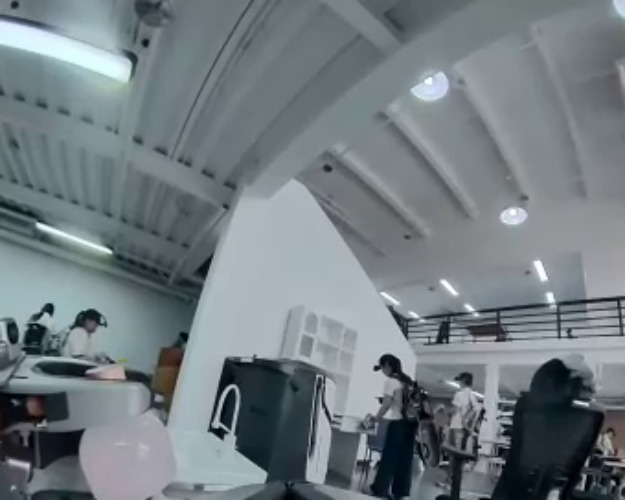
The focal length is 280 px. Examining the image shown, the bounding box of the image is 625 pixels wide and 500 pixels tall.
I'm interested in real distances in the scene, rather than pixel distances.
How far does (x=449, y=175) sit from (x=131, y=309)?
694.9cm

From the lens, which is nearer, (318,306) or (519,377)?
(318,306)

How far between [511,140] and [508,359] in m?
4.393

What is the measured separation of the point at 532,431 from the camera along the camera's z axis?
741 mm

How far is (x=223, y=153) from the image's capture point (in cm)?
242.1

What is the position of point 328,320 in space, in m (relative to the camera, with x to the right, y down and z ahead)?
(0.203, 0.867, 3.374)

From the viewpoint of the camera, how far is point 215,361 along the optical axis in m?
1.746

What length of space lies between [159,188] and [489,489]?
606.8 cm

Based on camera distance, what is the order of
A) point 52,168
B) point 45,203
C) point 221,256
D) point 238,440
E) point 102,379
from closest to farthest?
point 102,379, point 238,440, point 221,256, point 52,168, point 45,203

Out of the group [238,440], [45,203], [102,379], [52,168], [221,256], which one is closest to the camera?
[102,379]

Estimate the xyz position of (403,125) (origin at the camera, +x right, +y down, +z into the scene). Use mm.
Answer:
(1763, -2493, 5537)

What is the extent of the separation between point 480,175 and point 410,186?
1623 millimetres

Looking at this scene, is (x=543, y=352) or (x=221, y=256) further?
(x=543, y=352)

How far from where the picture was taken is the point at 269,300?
305.9 cm

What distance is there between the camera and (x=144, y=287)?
4.272 meters

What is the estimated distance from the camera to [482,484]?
10.039 ft

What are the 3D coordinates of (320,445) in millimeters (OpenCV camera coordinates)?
(81, 1313, 1560)

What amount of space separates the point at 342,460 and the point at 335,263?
8.676 ft

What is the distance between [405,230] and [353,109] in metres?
6.693

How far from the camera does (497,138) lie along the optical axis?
5.051 metres

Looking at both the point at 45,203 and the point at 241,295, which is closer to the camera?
the point at 241,295

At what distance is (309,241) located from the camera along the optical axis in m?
3.755

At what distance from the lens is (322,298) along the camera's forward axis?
11.772ft
